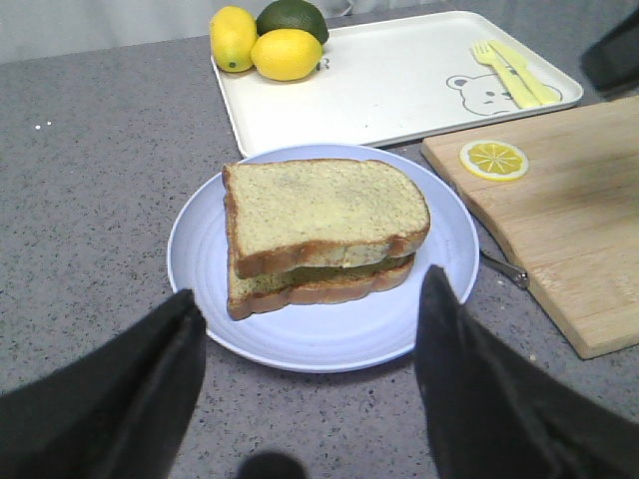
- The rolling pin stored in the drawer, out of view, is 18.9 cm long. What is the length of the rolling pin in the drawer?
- 18.9 cm
- how far apart the dark green lime seen at column 292, row 17 and the stacked brown-crusted sandwich seen at column 319, row 277
- 368 mm
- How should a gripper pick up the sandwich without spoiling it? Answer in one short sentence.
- Grip both bread slices together gently and keep them level so that they don't get squashed or slide apart.
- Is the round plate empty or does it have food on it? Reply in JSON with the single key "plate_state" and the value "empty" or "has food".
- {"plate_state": "has food"}
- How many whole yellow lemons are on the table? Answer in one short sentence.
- There are two whole yellow lemons.
- What is the depth value of pixel column 467, row 188?
- 414 mm
